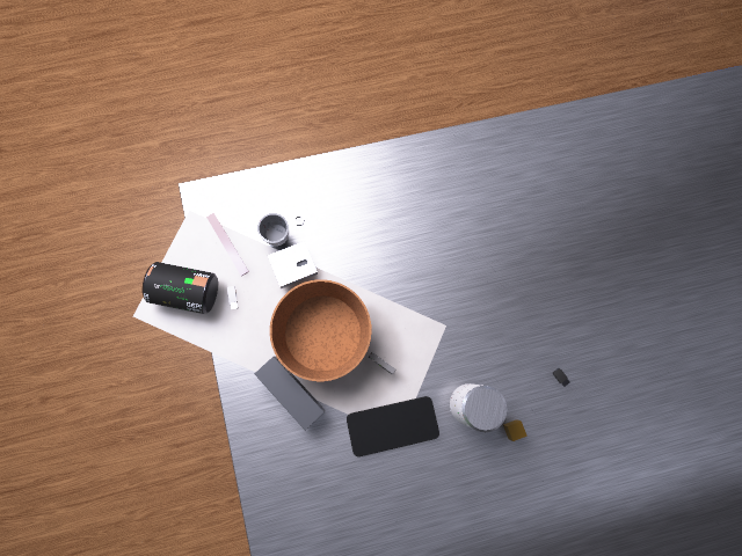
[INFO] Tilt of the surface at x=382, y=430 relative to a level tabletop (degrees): 0
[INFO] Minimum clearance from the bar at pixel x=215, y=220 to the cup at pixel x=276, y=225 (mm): 55
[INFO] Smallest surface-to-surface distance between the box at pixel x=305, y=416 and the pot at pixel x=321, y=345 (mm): 11
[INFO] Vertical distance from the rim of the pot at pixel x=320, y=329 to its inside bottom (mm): 86
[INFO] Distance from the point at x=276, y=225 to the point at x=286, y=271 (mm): 96
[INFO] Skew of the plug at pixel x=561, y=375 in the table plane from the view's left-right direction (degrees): 53
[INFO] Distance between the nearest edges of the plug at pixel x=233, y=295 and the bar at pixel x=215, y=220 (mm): 22
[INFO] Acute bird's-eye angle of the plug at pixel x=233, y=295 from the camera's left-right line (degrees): 78
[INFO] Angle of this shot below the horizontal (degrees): 80
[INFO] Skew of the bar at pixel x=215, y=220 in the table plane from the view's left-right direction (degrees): 58
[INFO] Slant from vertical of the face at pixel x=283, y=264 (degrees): 90
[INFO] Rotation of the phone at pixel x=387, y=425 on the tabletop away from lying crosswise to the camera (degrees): 12
